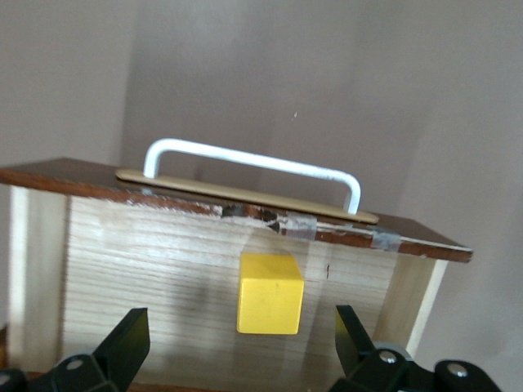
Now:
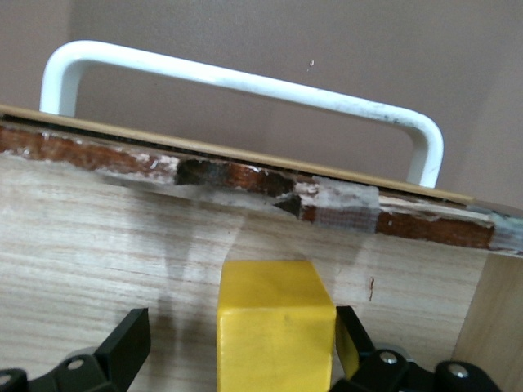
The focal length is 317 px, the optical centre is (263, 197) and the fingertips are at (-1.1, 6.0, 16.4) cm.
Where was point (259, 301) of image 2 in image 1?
[262, 275]
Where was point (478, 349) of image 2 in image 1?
[392, 308]
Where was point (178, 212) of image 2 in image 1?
[210, 225]
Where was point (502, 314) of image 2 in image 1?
[403, 285]
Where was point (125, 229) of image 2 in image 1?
[178, 235]
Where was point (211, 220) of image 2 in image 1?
[230, 230]
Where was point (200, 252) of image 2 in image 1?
[223, 249]
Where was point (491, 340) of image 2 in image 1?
[398, 301]
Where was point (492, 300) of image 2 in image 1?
[399, 277]
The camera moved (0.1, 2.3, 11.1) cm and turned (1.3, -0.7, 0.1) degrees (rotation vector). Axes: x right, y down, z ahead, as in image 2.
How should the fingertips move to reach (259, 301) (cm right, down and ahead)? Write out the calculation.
In image 1: (262, 275)
Lens distortion: small
Without the rotation = (262, 275) rotated by (-1.3, 0.7, -0.1) degrees = (266, 283)
Shift in y = 283 - 301 = -18 px
Pixels from centre = 283 - 197 = 86 px
Depth = (focal length * move down - pixels from centre * move ahead) / shift = (317 * 2.3 - 86 * 11.1) / (-18) = (729.1 - 954.6) / (-18) = -225.5 / (-18) = 12.5 cm
Right of the camera = (x - centre x) * depth / focal length = (259 - 263) * 12.5 / 317 = -0.2 cm
Down from the camera = (y - centre y) * depth / focal length = (301 - 197) * 12.5 / 317 = 4.1 cm
Offset = (right, down, depth) - fingertips = (-0.2, 4.1, 12.5) - (-1.1, 6.0, 16.4) = (0.9, -1.9, -3.9) cm
Between the fingers? no
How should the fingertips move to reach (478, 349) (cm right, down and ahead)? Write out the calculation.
In image 1: (392, 308)
Lens distortion: small
Without the rotation = (392, 308) rotated by (-1.3, 0.7, -0.1) degrees = (398, 316)
Shift in x = 398 - 478 = -80 px
Pixels from centre = 398 - 263 = 135 px
Depth = (focal length * move right - pixels from centre * move ahead) / shift = (317 * 0.1 - 135 * 11.1) / (-80) = (31.7 - 1498.5) / (-80) = -1466.8 / (-80) = 18.3 cm
Right of the camera ≈ 12.5 cm
Down from the camera ≈ 9.0 cm
Offset = (right, down, depth) - fingertips = (12.5, 9.0, 18.3) - (-1.1, 6.0, 16.4) = (13.6, 3.0, 1.9) cm
Between the fingers? no
